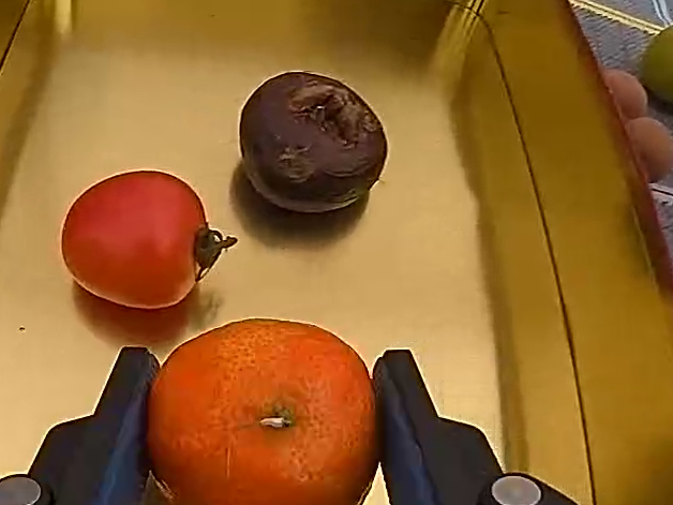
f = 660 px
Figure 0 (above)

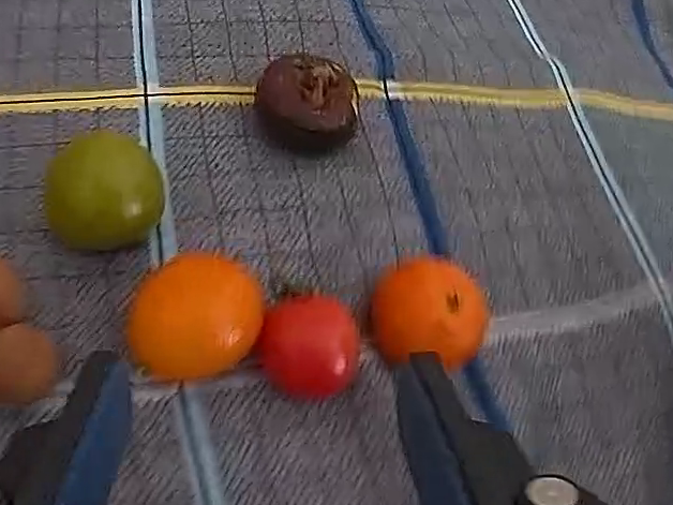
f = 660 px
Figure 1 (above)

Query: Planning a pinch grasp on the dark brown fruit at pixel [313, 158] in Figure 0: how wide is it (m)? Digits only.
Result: 0.040
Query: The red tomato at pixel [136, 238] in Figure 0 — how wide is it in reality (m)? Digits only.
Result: 0.034
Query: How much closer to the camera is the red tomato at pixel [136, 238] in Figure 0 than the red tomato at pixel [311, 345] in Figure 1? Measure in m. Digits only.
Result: 0.044
